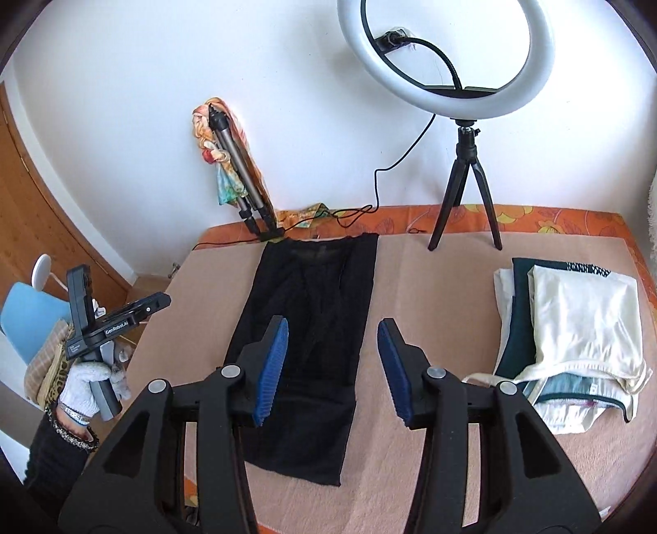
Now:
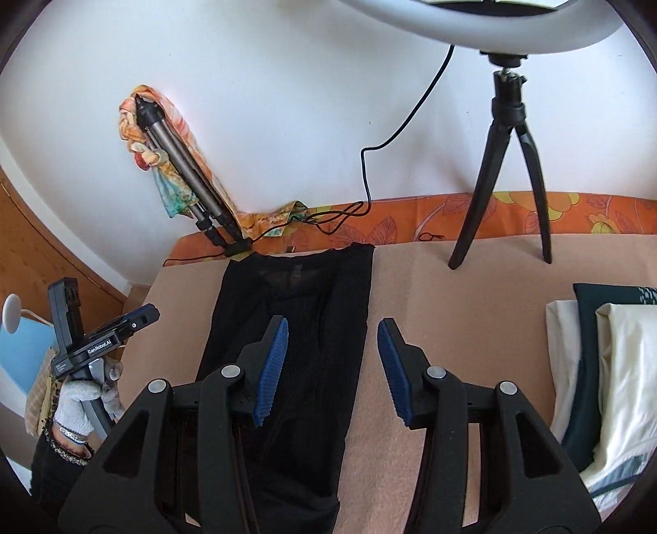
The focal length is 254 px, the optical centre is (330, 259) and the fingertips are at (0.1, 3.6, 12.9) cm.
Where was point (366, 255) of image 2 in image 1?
[373, 241]
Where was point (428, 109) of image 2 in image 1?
[420, 145]
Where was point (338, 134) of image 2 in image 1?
[360, 157]
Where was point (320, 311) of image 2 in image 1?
[340, 275]
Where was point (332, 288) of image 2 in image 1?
[350, 259]
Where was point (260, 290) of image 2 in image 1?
[293, 263]
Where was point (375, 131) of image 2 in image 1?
[385, 158]
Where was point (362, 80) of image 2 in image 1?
[379, 124]
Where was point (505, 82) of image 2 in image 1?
[464, 134]
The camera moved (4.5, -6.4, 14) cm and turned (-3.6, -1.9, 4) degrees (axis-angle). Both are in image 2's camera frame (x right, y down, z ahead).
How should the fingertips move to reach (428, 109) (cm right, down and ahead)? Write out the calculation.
Same point in image 1: (420, 145)
Lens distortion: too large to triangulate
Depth ≈ 24.2 cm
Right of the camera ≈ 11.4 cm
Down from the camera ≈ -17.5 cm
Offset = (right, down, depth) - fingertips = (11.4, -17.5, 24.2) - (0.1, 3.6, 12.9) = (11.3, -21.1, 11.3) cm
Would closing now pinch that exact spot? no
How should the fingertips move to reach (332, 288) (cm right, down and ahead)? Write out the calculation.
Same point in image 1: (350, 259)
Lens distortion: small
Without the rotation = (350, 259) rotated by (3.6, 1.9, -4) degrees = (358, 241)
Parallax in y = 241 - 288 = -47 px
Pixels from centre = 241 - 259 = -18 px
Depth = (focal length · move down - pixels from centre · move ahead) / parallax = (254 · (-6.4) - (-18) · 14) / (-47) = (-1625.6 - (-252)) / (-47) = -1373.6 / (-47) = 29.2 cm
Right of the camera = (x - centre x) · depth / focal length = (332 - 330) · 29.2 / 254 = 0.2 cm
Down from the camera = (y - centre y) · depth / focal length = (288 - 259) · 29.2 / 254 = 3.3 cm
Offset = (right, down, depth) - fingertips = (0.2, 3.3, 29.2) - (0.1, 3.6, 12.9) = (0.1, -0.3, 16.3) cm
Would closing now pinch that exact spot? no
